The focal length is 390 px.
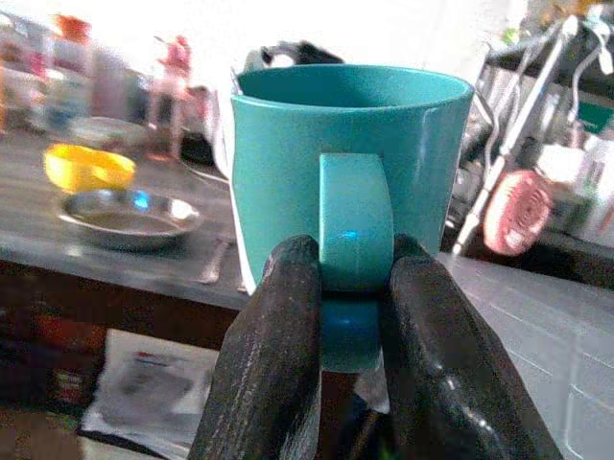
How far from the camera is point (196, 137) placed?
92.1 cm

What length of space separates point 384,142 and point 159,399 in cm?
88.8

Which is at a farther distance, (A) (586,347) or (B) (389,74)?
(A) (586,347)

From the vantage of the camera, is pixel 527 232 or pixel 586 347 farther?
pixel 527 232

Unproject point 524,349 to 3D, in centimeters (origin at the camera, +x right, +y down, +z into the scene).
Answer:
(24.5, 14.3, 43.3)

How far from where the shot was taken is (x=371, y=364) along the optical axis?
0.282 feet

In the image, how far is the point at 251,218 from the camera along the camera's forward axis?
123 mm

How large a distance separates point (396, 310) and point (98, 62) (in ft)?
3.76

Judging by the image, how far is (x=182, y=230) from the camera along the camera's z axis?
441mm

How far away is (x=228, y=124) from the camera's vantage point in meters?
0.12

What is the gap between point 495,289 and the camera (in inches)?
23.94

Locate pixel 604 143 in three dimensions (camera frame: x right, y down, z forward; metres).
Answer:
(0.563, -0.150, 0.729)

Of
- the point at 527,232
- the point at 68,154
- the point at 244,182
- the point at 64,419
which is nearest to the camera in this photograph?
the point at 244,182

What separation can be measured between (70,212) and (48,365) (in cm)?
76.8

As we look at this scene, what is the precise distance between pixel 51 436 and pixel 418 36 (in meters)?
1.36

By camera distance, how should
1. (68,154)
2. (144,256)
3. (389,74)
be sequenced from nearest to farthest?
1. (389,74)
2. (144,256)
3. (68,154)

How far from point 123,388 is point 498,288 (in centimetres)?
76.8

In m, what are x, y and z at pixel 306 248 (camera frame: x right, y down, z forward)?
(0.000, 0.006, 0.084)

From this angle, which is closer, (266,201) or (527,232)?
(266,201)

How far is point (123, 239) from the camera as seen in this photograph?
1.329 ft

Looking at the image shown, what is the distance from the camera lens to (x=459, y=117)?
0.360 ft

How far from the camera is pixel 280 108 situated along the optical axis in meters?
0.10

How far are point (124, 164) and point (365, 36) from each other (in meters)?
0.70
